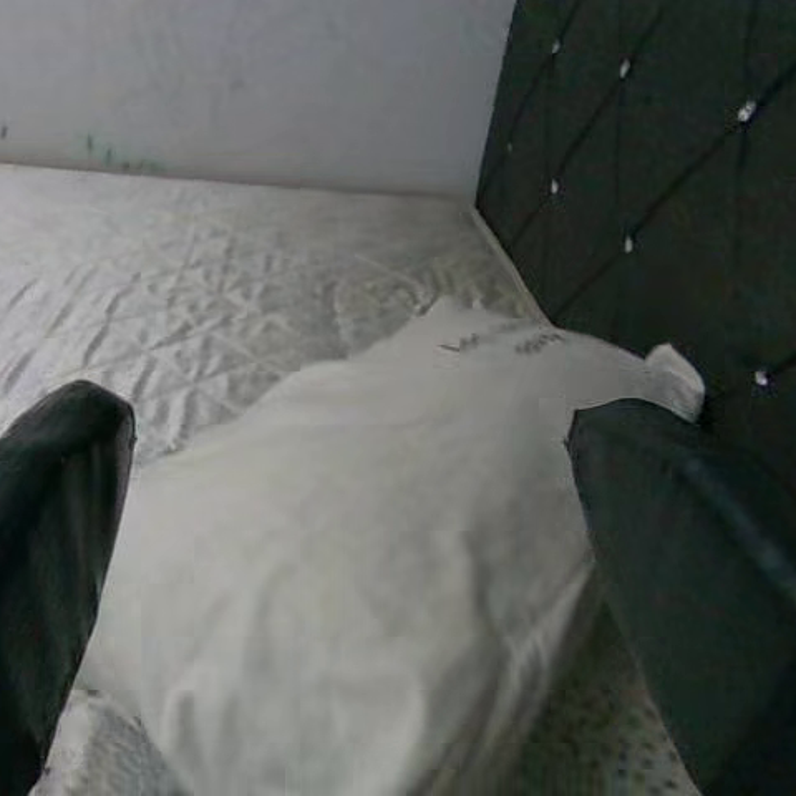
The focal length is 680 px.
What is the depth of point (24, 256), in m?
1.068
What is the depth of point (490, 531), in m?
0.432
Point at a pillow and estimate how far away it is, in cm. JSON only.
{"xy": [345, 609], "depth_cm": 37.4}
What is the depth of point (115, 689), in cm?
42.2
